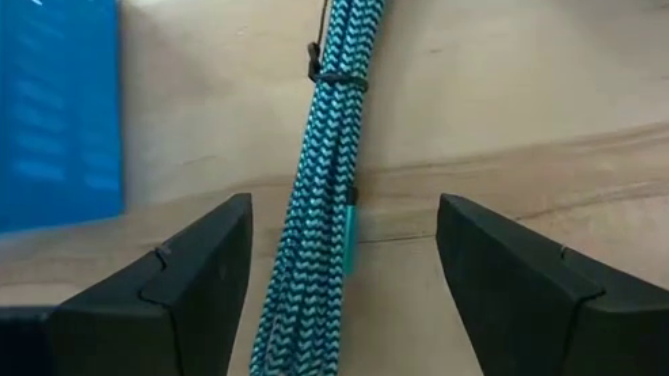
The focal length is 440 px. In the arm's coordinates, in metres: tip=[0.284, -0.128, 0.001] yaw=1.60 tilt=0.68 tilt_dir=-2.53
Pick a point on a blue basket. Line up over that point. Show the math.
Blue basket: at (2, 118)
Going straight down, the gripper lands at: (372, 217)
Error right in the image: about -0.072 m
Error up in the image: about 0.021 m
Image right, in the arm's axes = (cos(yaw), sin(yaw)) = (cos(1.60), sin(1.60)) = (-0.029, 1.000)
Image up, in the arm's axes = (-sin(yaw), cos(yaw)) = (-1.000, -0.029)
Move = error right * image right + error up * image up = -0.072 * (-0.029, 1.000) + 0.021 * (-1.000, -0.029) = (-0.019, -0.073) m
Goal = tip + move = (0.284, -0.128) + (-0.019, -0.073) = (0.265, -0.201) m
Distance to move = sqrt((-0.019)^2 + (-0.073)^2) = 0.075 m
Lined up already (within 0.02 m)? 0.075 >= 0.02, so no
